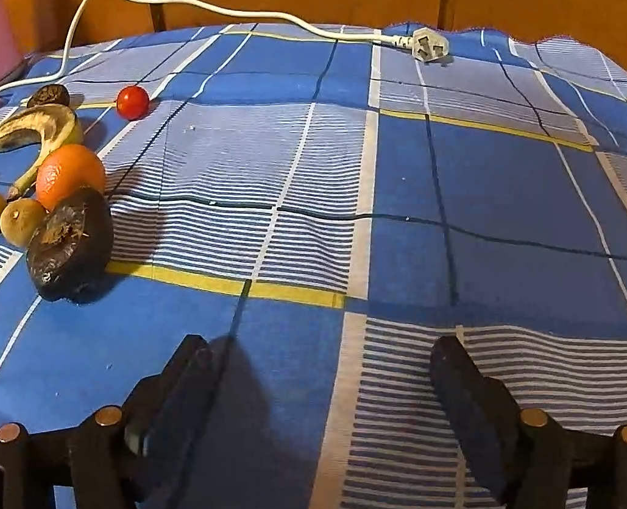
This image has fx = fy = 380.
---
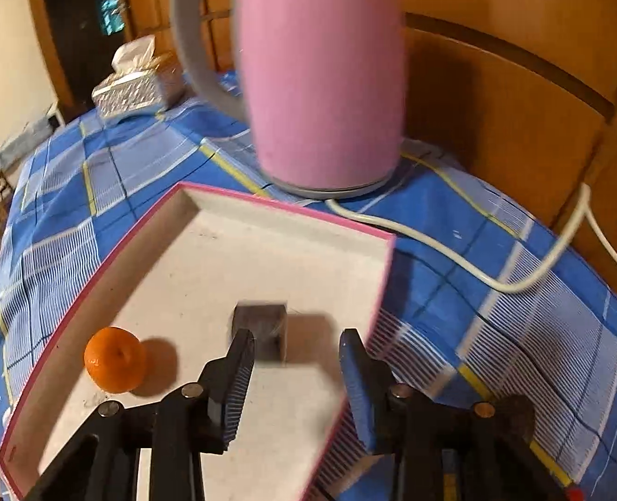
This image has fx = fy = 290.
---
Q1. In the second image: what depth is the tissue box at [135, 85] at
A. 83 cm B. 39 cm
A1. B. 39 cm

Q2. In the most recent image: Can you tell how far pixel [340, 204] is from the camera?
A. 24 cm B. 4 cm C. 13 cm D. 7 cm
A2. A. 24 cm

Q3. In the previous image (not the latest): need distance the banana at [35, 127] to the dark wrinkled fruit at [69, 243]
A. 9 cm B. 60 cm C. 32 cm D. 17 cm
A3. D. 17 cm

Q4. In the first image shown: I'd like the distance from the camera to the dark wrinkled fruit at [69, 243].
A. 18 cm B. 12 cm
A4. B. 12 cm

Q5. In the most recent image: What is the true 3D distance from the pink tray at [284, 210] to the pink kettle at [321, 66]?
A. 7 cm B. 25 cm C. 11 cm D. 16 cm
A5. C. 11 cm

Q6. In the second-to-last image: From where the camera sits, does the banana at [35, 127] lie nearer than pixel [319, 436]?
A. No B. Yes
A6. A. No

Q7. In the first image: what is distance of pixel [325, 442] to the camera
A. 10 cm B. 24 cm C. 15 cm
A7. A. 10 cm

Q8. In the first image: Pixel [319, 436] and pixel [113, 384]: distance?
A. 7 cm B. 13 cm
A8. A. 7 cm

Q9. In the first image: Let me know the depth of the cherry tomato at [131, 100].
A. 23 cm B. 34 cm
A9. A. 23 cm

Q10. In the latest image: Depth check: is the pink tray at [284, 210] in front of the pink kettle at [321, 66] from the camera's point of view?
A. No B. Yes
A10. A. No

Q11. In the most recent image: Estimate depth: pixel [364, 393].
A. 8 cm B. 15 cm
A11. A. 8 cm

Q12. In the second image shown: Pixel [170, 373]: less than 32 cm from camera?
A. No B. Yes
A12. B. Yes

